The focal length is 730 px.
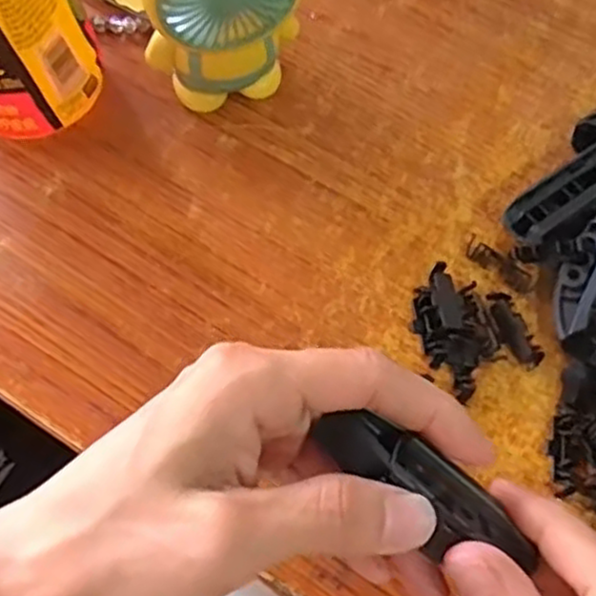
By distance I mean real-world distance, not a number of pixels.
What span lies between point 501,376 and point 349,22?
0.674 feet

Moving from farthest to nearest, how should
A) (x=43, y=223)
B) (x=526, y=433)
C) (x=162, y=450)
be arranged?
(x=43, y=223) → (x=526, y=433) → (x=162, y=450)

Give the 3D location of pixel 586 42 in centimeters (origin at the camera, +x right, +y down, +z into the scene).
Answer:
(15.5, -13.7, 38.3)

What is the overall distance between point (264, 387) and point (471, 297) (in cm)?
15.5

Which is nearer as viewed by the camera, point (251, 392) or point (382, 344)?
point (251, 392)

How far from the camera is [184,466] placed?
7.16 inches

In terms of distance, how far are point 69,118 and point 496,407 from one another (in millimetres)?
234

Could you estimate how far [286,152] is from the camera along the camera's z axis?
1.154 feet

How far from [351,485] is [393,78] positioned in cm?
24.7

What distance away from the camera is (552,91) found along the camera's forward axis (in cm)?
37.0

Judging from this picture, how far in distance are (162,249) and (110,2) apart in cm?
15.1

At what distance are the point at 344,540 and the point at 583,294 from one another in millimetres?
172

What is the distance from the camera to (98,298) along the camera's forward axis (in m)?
0.32

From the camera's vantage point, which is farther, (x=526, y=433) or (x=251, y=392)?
(x=526, y=433)

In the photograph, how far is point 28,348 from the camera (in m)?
0.31

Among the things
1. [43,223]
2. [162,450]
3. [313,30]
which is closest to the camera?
[162,450]

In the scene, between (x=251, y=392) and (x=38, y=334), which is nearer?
(x=251, y=392)

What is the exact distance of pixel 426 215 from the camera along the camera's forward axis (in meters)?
0.34

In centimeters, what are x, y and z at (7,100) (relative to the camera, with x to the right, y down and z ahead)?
(-13.0, -8.8, 32.5)

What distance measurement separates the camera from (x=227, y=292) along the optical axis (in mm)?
323

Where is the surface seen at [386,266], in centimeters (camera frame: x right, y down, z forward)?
(4.0, -1.4, 32.9)

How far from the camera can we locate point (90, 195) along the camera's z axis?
0.34 metres

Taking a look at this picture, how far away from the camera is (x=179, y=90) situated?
36.0cm
